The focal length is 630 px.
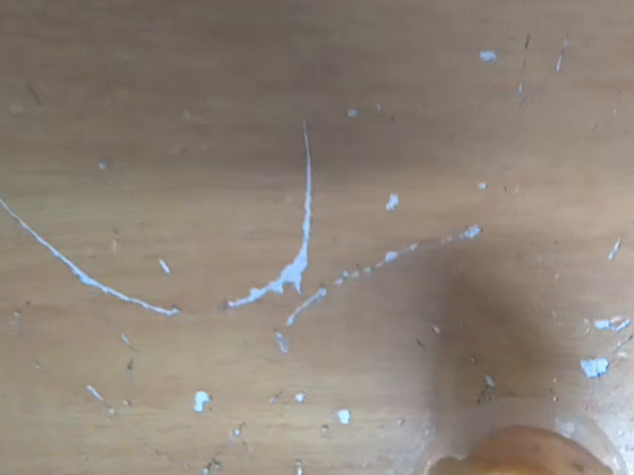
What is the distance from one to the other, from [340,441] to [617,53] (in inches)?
5.51

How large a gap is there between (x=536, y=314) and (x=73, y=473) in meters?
0.159

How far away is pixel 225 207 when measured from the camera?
205 mm

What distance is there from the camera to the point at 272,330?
207mm

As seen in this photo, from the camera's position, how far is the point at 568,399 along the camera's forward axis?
0.184 metres

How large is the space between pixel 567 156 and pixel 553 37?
3.0 centimetres

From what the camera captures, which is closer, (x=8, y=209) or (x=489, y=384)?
(x=489, y=384)

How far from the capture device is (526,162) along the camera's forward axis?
0.590 ft

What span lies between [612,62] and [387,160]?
0.069 meters

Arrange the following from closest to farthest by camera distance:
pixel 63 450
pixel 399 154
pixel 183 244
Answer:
pixel 399 154 < pixel 183 244 < pixel 63 450

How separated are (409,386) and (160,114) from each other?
4.02 inches

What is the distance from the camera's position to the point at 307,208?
0.199 metres

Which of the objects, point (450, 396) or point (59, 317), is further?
point (59, 317)

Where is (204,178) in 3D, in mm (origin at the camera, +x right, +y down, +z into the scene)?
(-29, -14, 206)

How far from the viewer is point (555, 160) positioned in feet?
0.582

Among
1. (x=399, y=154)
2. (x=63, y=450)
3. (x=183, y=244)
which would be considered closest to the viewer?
(x=399, y=154)

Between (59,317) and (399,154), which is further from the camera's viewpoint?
(59,317)

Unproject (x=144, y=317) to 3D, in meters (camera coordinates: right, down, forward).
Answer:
(-0.049, 0.025, 0.217)

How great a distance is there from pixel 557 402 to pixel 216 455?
113 millimetres

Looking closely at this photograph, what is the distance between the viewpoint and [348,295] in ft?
0.653

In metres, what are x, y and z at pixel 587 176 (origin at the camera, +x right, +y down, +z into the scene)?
(0.078, -0.018, 0.175)

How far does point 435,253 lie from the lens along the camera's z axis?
0.190 meters

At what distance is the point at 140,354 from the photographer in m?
0.219
